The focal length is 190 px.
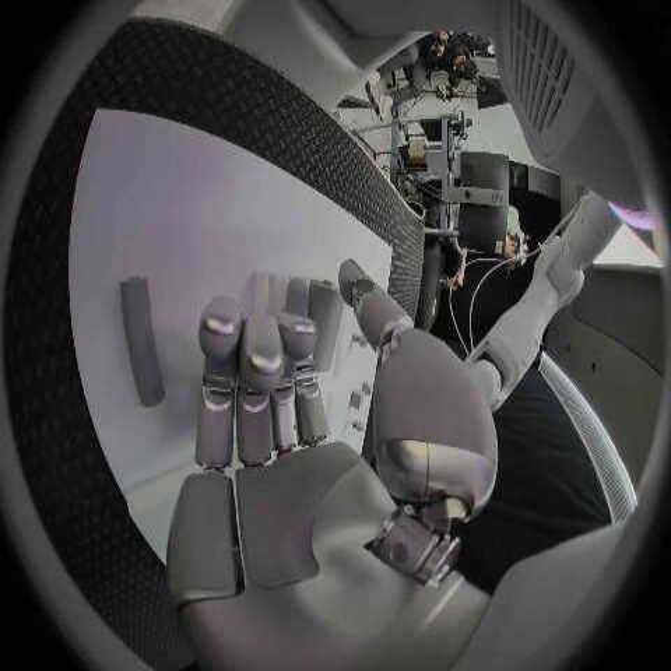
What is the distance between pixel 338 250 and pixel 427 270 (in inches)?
46.06

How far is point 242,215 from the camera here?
10.7 centimetres

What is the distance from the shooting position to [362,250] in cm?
24.0

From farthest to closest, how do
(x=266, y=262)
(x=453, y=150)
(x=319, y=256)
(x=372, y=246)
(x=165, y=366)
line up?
1. (x=453, y=150)
2. (x=372, y=246)
3. (x=319, y=256)
4. (x=266, y=262)
5. (x=165, y=366)

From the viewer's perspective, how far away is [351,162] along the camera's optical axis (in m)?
0.191

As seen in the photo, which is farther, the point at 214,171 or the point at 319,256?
the point at 319,256

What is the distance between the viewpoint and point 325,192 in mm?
166

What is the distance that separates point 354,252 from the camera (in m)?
0.224

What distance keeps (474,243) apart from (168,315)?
1.283 metres

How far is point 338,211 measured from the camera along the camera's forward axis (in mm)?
187

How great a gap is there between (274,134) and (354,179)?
0.396ft

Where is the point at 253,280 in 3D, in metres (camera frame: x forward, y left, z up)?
(0.123, 0.055, 0.030)

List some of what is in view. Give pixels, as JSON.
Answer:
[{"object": "grey bar", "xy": [137, 340]}]

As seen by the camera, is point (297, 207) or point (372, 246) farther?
point (372, 246)

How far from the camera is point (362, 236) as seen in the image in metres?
0.234

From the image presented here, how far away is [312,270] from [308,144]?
9.6cm

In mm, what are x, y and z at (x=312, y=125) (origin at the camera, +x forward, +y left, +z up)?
(134, 19, 156)

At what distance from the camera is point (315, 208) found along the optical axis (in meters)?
0.159
